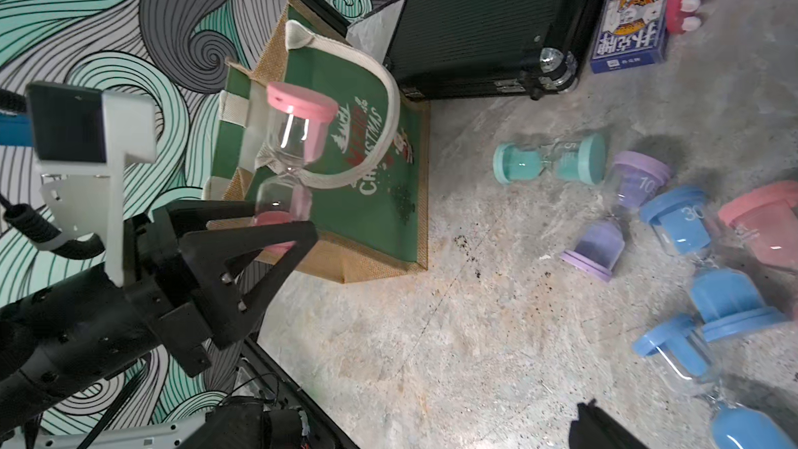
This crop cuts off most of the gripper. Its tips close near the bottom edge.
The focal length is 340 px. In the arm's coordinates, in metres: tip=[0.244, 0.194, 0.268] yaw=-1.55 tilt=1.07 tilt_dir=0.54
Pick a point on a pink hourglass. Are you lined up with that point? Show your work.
Pink hourglass: at (295, 143)
Spot straight below the gripper: (623, 404)
Error right in the picture ~ -0.102 m
Error up in the picture ~ 0.145 m
Picture right, in the arm's axes = (cos(yaw), sin(yaw)) = (cos(-1.55), sin(-1.55)) = (0.021, -1.000)
Picture up, in the arm's axes = (-sin(yaw), cos(yaw)) = (1.000, 0.021)
Move = error right * picture right + error up * picture up = -0.102 * (0.021, -1.000) + 0.145 * (1.000, 0.021) = (0.143, 0.105) m
New position = tip + move = (0.244, 0.194) + (0.143, 0.105) = (0.387, 0.299) m
Distance to move = sqrt(0.143**2 + 0.105**2) = 0.177 m
Lined up (within 0.02 m)? 0.177 >= 0.02, so no
